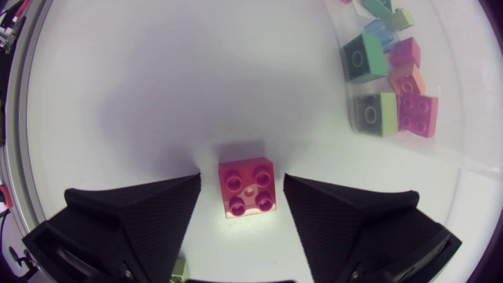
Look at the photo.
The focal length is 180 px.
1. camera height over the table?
0.115 m
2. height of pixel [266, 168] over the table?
0.020 m
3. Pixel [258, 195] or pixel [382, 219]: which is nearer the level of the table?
Pixel [258, 195]
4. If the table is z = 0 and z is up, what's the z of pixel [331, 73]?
0.000 m
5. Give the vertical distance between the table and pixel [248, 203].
0.020 m
